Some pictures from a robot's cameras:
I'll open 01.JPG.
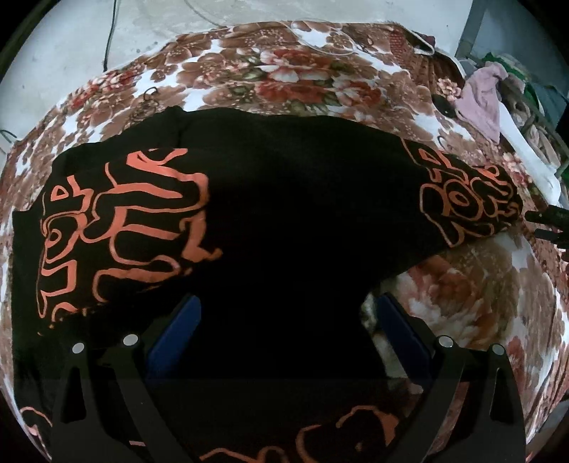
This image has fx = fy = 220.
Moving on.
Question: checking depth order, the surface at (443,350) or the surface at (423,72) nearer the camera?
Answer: the surface at (443,350)

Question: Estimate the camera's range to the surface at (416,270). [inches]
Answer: ~7.4 inches

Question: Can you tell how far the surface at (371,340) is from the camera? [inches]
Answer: ~6.3 inches

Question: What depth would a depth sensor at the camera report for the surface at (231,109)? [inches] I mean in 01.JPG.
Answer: ~11.0 inches

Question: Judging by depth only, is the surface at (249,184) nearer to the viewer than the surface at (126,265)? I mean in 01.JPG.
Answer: no

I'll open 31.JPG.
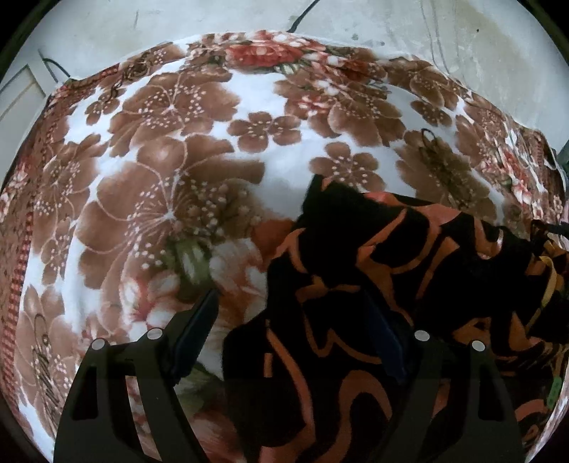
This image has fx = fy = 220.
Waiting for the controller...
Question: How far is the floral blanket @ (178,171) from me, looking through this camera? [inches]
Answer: ~7.7 inches

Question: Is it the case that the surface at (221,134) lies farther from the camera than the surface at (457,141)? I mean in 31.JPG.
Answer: no

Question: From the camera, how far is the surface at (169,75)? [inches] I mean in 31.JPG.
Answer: ~10.0 inches

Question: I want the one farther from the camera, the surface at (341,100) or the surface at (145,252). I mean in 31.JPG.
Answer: the surface at (341,100)

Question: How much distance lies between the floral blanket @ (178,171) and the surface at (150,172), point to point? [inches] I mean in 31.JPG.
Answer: ~1.3 inches

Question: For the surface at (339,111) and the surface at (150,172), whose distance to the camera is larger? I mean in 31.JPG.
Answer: the surface at (339,111)

